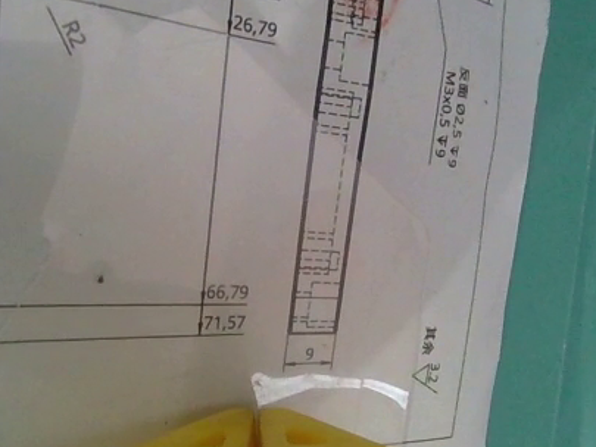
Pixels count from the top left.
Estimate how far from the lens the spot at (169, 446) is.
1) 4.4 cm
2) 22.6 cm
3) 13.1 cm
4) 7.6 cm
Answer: 4
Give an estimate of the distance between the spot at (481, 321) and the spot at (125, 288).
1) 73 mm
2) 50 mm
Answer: 1
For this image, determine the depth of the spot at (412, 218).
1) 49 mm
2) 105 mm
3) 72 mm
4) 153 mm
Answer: 2
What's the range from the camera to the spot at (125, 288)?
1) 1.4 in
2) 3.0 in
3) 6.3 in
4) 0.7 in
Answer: 2
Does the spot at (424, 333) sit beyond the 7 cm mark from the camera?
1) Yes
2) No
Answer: 1
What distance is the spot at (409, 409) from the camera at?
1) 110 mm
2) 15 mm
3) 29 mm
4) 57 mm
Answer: 1
